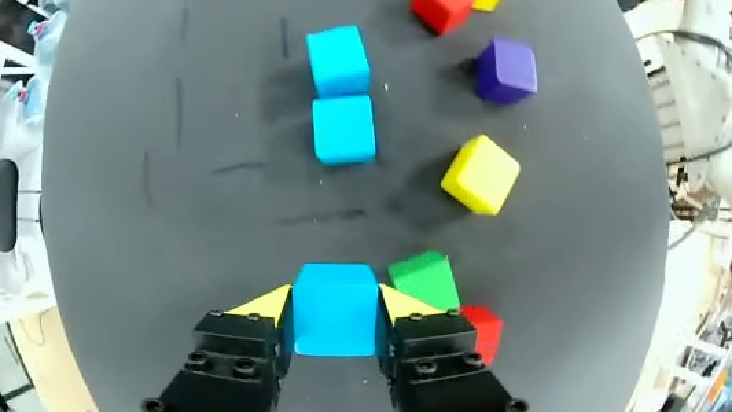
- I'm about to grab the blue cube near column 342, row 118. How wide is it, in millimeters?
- 29 mm.
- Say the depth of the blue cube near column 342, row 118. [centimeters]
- 14.4 cm.
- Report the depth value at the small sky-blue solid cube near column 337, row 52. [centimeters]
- 14.6 cm.
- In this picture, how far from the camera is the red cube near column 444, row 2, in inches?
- 5.7 in.
